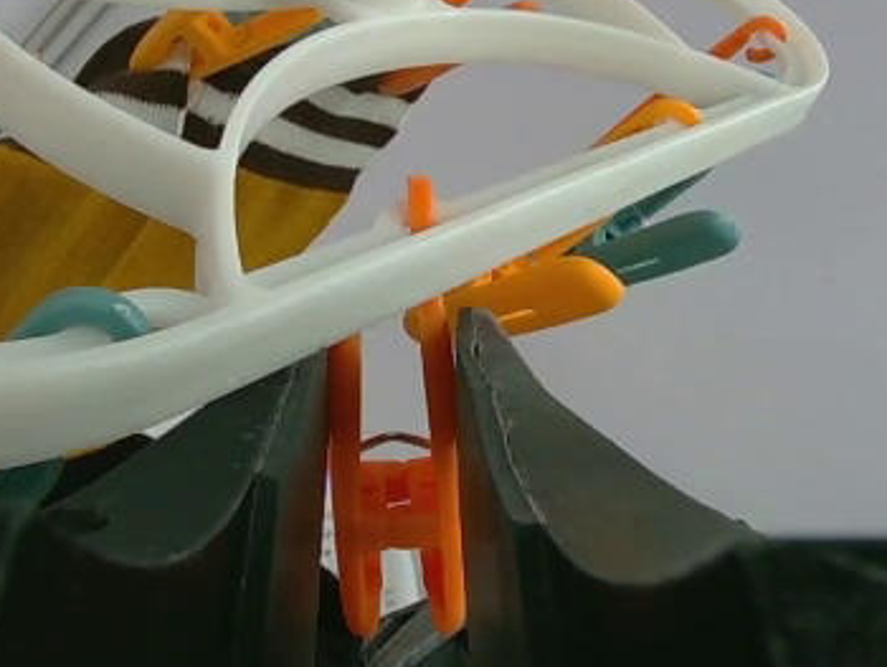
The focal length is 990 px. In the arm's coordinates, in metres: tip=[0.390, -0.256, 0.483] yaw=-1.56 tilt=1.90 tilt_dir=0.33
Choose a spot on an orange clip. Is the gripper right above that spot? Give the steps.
Orange clip: at (396, 523)
Where the gripper would land: (389, 334)
Offset right in the image ≈ 0.012 m
Offset up in the image ≈ -0.023 m
Image right, in the arm's axes = (cos(yaw), sin(yaw)) = (cos(-1.56), sin(-1.56)) = (0.011, -1.000)
Image up, in the arm's axes = (-sin(yaw), cos(yaw)) = (1.000, 0.011)
Move = offset right × image right + offset up × image up = 0.012 × (0.011, -1.000) + (-0.023) × (1.000, 0.011) = (-0.023, -0.012) m
Target = tip + move = (0.390, -0.256) + (-0.023, -0.012) = (0.367, -0.268) m
Distance to move = √((-0.023)² + (-0.012)²) = 0.026 m
Lined up (within 0.02 m)? 0.026 ≥ 0.02, so no
